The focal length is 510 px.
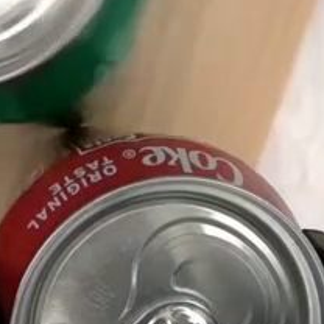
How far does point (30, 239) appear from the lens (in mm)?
83

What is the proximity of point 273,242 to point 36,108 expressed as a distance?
0.164 ft

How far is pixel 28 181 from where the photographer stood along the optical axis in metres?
0.199

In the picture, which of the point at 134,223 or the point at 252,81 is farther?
the point at 252,81

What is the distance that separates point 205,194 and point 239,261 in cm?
1.2

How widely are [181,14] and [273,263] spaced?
0.451 feet

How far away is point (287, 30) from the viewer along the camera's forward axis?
20.6 centimetres

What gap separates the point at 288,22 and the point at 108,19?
0.132 metres

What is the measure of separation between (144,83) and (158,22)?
0.024 meters

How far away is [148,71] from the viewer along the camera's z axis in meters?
0.201

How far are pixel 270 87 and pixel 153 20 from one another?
0.052 meters

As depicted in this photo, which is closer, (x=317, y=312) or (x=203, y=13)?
(x=317, y=312)

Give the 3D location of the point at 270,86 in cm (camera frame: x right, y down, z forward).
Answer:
(4.1, -2.9, 20.6)

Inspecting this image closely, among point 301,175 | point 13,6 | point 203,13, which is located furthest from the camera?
point 301,175

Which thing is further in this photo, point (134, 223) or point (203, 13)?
point (203, 13)

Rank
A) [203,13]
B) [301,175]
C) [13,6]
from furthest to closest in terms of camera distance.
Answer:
[301,175] → [203,13] → [13,6]

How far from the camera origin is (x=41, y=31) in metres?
0.079

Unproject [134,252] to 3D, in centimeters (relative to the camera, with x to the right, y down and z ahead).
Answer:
(-0.5, 1.5, 8.2)

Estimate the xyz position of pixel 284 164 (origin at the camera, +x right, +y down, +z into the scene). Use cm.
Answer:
(5.6, 0.1, 25.3)

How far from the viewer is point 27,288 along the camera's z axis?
0.079 m

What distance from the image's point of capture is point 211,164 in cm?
9.0

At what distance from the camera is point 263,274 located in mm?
86

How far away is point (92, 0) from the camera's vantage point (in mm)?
81
